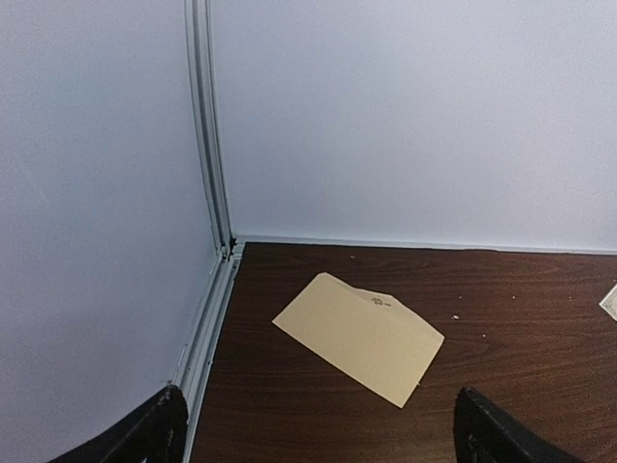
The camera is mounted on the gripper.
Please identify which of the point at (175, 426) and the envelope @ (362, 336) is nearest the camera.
Comparing the point at (175, 426) with the envelope @ (362, 336), the nearer to the camera is the point at (175, 426).
